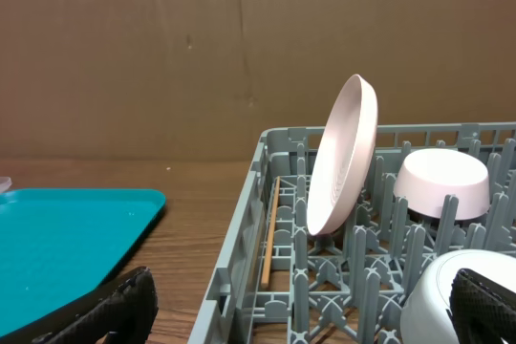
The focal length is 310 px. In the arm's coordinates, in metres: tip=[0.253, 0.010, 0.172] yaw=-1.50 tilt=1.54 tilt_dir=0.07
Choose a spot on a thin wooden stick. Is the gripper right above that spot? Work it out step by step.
Thin wooden stick: at (271, 234)
Where the gripper would land: below the picture
Offset right in the picture ~ -0.042 m
Offset up in the picture ~ 0.231 m
Picture right, in the arm's axes = (cos(yaw), sin(yaw)) = (cos(-1.50), sin(-1.50)) = (0.071, -0.997)
Picture up, in the arm's axes = (-sin(yaw), cos(yaw)) = (0.997, 0.071)
Move = offset right * picture right + offset up * picture up = -0.042 * (0.071, -0.997) + 0.231 * (0.997, 0.071) = (0.227, 0.058) m
New position = tip + move = (0.253, 0.010) + (0.227, 0.058) = (0.480, 0.068) m
Length of the move = sqrt(0.227**2 + 0.058**2) = 0.234 m
Lined up (within 0.02 m)? 0.234 >= 0.02, so no
